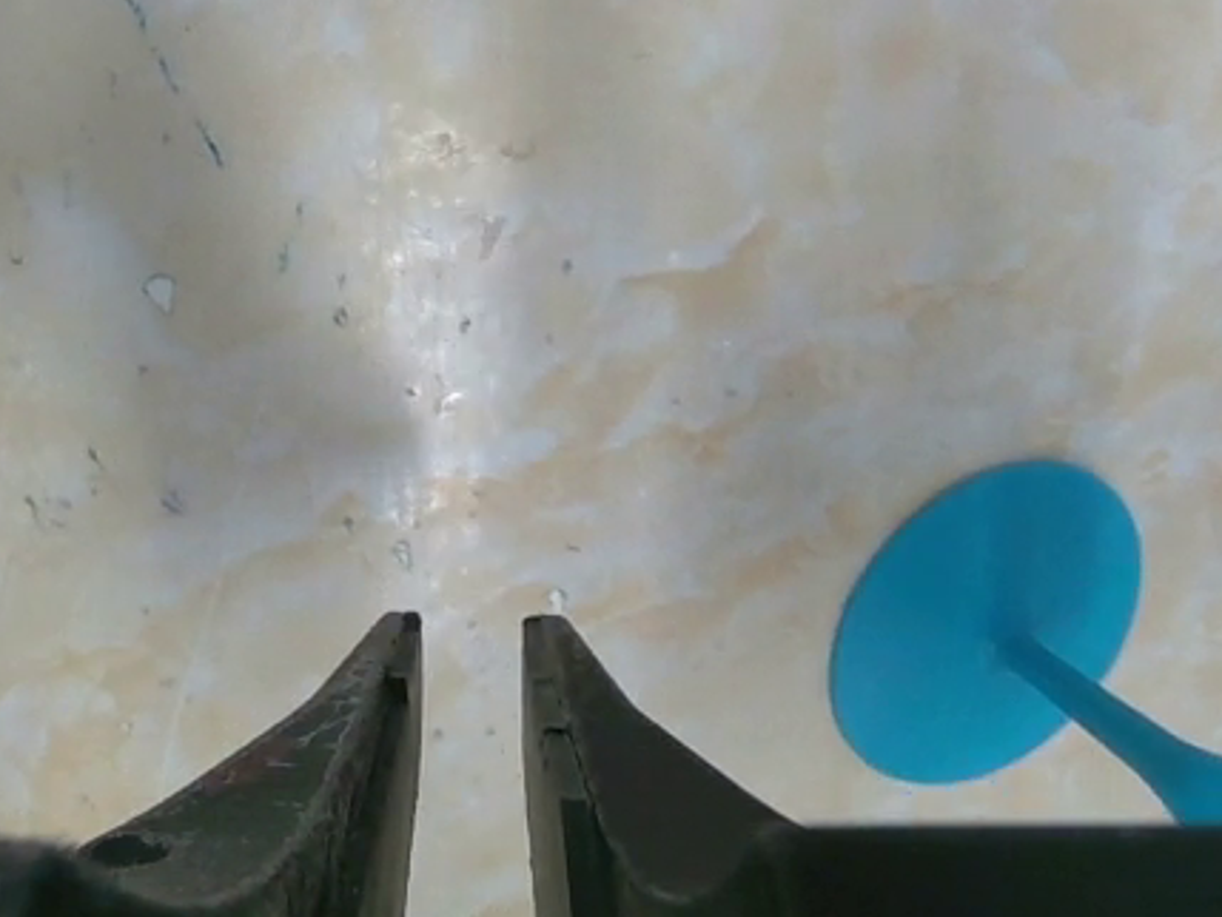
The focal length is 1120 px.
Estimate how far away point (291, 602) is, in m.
0.18
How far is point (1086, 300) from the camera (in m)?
0.20
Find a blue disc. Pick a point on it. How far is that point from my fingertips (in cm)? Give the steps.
Where the fingertips would meet: pixel (473, 633), depth ≈ 14.9 cm
Blue disc: pixel (1029, 545), depth ≈ 22.2 cm
Ahead = object depth - fingertip depth = 22.2 - 14.9 = 7.3 cm
Right of the fingertips ≈ 10.9 cm
Down from the fingertips ≈ -0.8 cm
Distance = √(ahead² + right² + down²) = √(7.3² + 10.9² + (-0.8)²) = 13.1 cm
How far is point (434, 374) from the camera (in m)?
0.17
